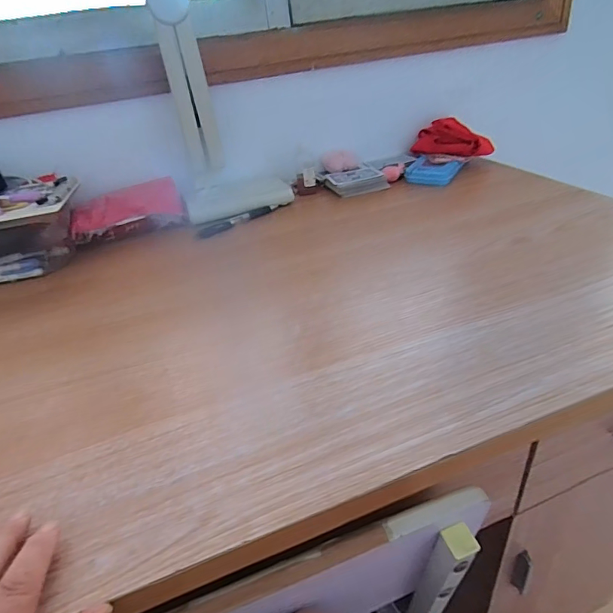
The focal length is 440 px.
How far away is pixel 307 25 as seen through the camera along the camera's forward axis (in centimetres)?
67.6

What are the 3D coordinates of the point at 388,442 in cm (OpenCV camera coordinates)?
(5.7, 9.4, 30.3)

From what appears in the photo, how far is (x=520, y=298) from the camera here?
0.431 metres

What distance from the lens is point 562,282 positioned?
1.444 feet

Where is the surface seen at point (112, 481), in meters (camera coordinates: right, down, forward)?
(-0.133, 0.120, 0.301)

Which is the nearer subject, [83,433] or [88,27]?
[83,433]

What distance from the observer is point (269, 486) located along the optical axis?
11.23 inches

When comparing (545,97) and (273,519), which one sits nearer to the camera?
(273,519)

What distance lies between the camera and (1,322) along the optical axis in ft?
1.611

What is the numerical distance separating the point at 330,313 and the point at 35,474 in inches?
10.86

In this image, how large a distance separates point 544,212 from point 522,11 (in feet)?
1.425

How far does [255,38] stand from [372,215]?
317 millimetres

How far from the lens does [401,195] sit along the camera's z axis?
27.65 inches

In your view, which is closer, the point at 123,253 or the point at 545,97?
the point at 123,253

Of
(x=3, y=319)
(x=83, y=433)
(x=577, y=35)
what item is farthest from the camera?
(x=577, y=35)

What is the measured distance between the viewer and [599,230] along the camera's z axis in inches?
20.35

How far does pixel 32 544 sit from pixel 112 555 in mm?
43

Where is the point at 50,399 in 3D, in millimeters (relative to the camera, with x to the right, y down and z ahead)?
(-221, 80, 379)

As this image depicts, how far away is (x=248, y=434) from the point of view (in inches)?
12.72

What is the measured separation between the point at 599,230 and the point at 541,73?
3.150ft

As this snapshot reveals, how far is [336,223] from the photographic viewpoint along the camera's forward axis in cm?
63.6

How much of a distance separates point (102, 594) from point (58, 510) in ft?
0.234

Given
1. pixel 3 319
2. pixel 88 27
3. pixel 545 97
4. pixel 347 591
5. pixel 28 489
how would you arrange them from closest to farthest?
pixel 28 489, pixel 347 591, pixel 3 319, pixel 88 27, pixel 545 97
